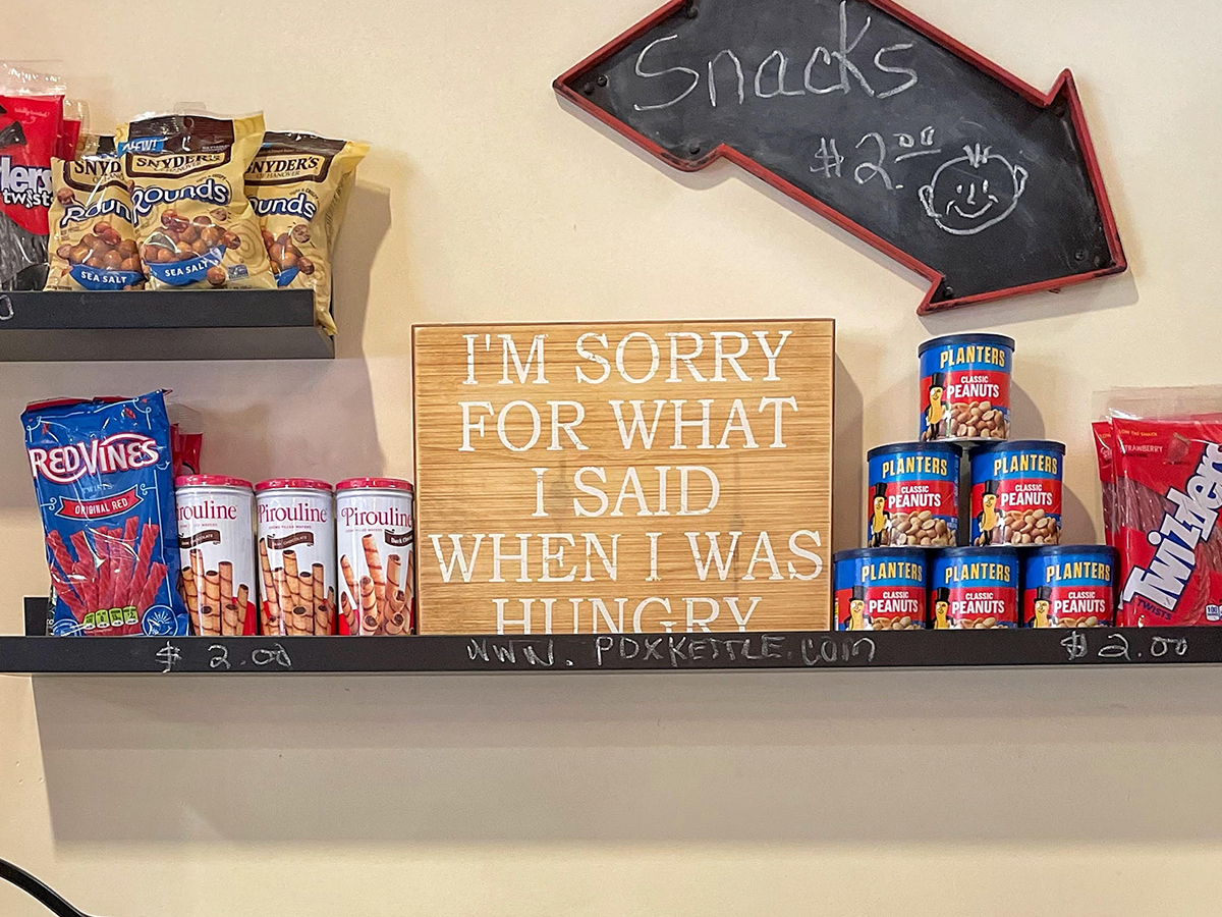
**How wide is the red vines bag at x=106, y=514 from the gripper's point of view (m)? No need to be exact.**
0.1 m

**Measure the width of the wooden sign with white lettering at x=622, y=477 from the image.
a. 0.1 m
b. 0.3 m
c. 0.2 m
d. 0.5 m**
b

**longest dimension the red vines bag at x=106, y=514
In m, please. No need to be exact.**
0.2 m

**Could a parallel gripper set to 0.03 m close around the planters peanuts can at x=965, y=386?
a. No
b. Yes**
a

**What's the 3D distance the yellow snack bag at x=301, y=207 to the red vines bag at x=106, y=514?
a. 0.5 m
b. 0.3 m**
b

